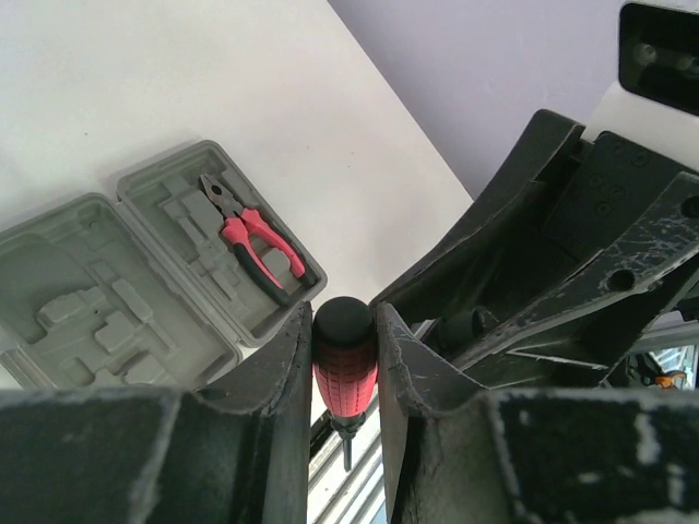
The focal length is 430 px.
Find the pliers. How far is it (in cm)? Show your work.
Pixel: (244, 221)
Opposite edges: (233, 249), (266, 222)
Apparent size = sqrt((266 - 233)**2 + (249 - 222)**2) = 43 px
Real size ~ 4.5 cm
Distance from the camera = focal length * real size / apparent size = 430 * 4.5 / 43 = 45.0 cm
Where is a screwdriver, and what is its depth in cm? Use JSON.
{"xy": [345, 368], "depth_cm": 13.5}
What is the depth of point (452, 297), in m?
0.201
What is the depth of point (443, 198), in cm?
68.2
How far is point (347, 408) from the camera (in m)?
0.161
